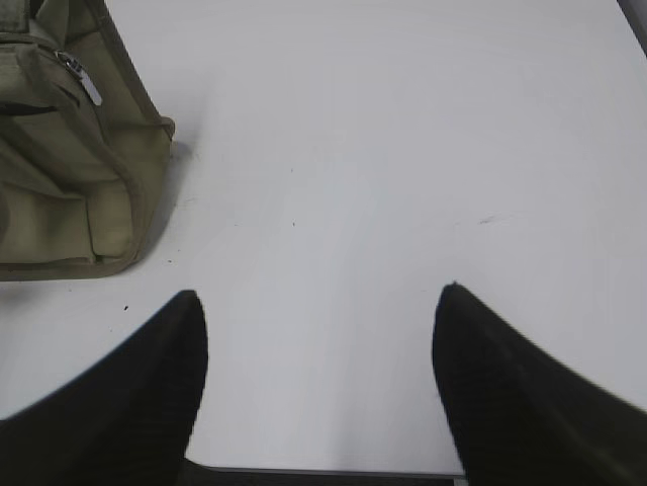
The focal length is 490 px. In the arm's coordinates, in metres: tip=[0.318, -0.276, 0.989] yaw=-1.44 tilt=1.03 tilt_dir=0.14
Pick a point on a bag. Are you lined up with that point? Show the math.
Bag: pixel (62, 172)
Spot straight below the gripper: (324, 472)
Error right in the image ≈ -0.170 m
Error up in the image ≈ 0.173 m
Image right, in the arm's axes = (cos(yaw), sin(yaw)) = (cos(-1.44), sin(-1.44)) = (0.130, -0.991)
Image up, in the arm's axes = (-sin(yaw), cos(yaw)) = (0.991, 0.130)
Move = error right × image right + error up × image up = -0.170 × (0.130, -0.991) + 0.173 × (0.991, 0.130) = (0.149, 0.191) m
Goal = tip + move = (0.318, -0.276) + (0.149, 0.191) = (0.467, -0.085) m
Length of the move = √(0.149² + 0.191²) = 0.242 m
Lined up (within 0.02 m)? 0.242 ≥ 0.02, so no
